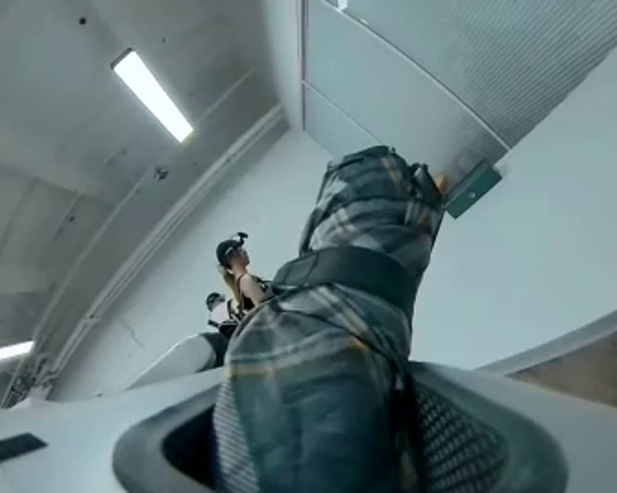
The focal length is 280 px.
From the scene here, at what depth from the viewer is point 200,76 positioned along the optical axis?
2.75 metres

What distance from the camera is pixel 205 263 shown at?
348.5 centimetres

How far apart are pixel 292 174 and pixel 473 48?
267.9cm

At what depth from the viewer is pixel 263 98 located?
10.903 ft

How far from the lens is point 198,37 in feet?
7.66

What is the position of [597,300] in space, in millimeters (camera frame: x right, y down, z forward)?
(366, 81, 250)

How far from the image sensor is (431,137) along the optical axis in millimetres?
1810

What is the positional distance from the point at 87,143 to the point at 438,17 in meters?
3.17

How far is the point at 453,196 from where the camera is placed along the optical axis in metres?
0.94

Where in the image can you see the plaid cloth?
[327,349]

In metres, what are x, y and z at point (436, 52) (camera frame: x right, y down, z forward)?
(0.673, -1.040, 1.188)

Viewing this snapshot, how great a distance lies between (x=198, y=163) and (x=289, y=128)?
1.29 m

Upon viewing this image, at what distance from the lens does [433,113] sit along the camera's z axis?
1603 mm

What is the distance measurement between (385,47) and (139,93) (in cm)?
168.4

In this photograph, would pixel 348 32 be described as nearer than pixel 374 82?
Yes

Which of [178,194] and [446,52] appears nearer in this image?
[446,52]

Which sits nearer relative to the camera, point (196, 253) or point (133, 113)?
point (133, 113)

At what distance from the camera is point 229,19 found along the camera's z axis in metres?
2.25
